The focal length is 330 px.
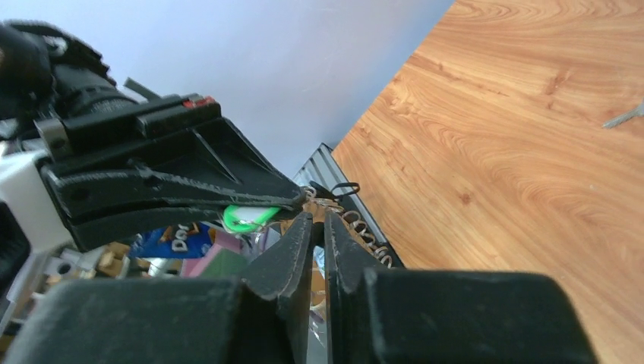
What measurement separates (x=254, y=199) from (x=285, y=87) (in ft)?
1.77

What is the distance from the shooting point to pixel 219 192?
0.582 ft

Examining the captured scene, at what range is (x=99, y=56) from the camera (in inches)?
10.67

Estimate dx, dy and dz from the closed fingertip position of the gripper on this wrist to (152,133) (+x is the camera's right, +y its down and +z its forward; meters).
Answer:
(-0.089, -0.045, 0.035)

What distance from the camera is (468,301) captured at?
1.25 inches

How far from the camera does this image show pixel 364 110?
746 millimetres

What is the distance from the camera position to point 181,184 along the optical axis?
0.17 meters

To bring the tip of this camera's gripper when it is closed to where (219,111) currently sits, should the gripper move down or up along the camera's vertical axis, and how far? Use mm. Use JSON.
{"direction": "up", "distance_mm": 63}

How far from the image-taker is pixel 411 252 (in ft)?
1.41

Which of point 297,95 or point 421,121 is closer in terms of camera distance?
point 421,121

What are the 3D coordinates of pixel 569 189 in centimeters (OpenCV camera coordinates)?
(24.7, 1.0, 31.7)

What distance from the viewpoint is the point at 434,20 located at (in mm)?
675

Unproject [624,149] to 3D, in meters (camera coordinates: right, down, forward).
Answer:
(0.282, -0.029, 0.298)

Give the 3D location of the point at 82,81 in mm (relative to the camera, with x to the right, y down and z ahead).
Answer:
(-163, -68, 223)

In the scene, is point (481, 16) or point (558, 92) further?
point (481, 16)

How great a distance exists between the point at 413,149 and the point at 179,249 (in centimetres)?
58.6

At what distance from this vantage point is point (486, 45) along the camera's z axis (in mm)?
500

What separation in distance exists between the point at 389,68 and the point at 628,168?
0.49m

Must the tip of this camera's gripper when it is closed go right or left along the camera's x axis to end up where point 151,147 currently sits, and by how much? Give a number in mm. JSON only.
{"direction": "left", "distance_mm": 88}

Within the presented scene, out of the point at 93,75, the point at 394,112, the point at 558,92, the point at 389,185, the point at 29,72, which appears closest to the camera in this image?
the point at 29,72

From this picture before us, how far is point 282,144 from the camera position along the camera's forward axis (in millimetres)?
744

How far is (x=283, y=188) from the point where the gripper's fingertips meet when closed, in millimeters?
44

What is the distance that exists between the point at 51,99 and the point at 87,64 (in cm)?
6.9

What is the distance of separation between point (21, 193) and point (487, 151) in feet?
1.45

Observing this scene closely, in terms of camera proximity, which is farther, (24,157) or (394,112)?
(394,112)

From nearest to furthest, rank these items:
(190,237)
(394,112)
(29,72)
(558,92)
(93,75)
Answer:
1. (29,72)
2. (93,75)
3. (558,92)
4. (394,112)
5. (190,237)

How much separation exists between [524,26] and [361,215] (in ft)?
1.20
